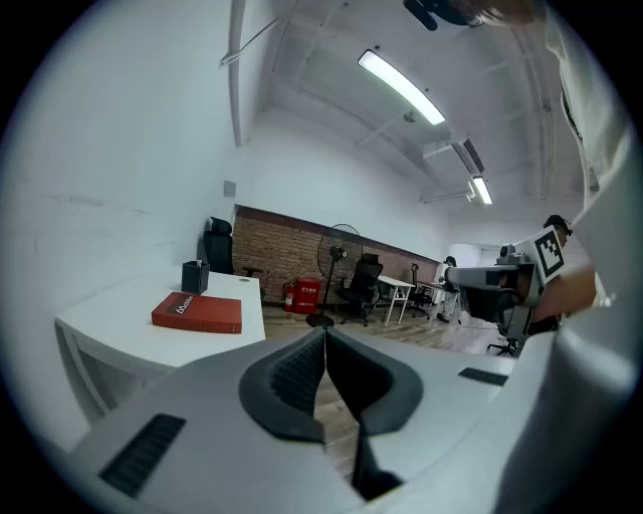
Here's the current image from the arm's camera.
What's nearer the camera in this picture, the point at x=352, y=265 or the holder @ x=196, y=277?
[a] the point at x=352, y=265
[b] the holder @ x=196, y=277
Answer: [b]
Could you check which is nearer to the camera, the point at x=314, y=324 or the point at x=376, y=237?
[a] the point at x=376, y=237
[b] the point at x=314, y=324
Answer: [b]
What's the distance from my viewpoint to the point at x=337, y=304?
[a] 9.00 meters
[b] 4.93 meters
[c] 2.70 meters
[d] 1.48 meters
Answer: [c]
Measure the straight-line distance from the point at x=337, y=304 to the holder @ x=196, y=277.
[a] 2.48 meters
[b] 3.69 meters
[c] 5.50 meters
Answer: [a]
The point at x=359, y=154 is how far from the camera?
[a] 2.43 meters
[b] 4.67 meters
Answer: [a]
